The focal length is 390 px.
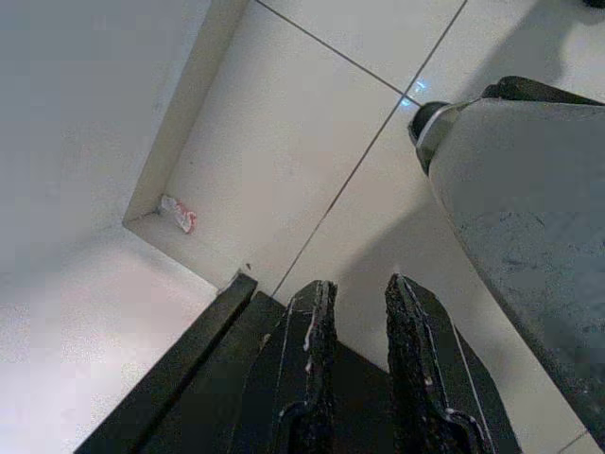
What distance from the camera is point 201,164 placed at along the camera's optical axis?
2.159 feet

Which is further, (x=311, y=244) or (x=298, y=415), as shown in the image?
(x=311, y=244)

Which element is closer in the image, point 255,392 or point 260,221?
point 255,392

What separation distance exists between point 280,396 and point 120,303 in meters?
0.494

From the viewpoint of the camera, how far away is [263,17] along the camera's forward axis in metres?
0.576

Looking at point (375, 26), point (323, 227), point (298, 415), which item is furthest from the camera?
point (323, 227)

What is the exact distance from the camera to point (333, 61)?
0.572 metres

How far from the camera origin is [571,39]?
0.492m

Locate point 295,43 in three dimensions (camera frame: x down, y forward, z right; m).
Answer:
(-0.275, 0.577, -0.014)

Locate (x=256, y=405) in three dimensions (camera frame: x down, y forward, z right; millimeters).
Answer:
(32, 67, -8)

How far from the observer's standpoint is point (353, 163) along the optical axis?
23.67 inches

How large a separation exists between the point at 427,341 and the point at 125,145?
1.690 ft

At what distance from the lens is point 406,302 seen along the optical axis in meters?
0.090

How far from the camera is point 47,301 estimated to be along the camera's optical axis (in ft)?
1.433

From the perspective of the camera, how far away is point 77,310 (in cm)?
44.9

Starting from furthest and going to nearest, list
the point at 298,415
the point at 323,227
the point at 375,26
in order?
the point at 323,227
the point at 375,26
the point at 298,415

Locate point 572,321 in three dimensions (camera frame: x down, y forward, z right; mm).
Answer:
(20, 81, 57)

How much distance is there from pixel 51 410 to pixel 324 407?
0.391m

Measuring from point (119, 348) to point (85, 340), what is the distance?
37 millimetres

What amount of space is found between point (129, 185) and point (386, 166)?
1.284 ft

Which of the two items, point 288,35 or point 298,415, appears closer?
point 298,415

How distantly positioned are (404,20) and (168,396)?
568 millimetres

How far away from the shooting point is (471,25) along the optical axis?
0.519 m
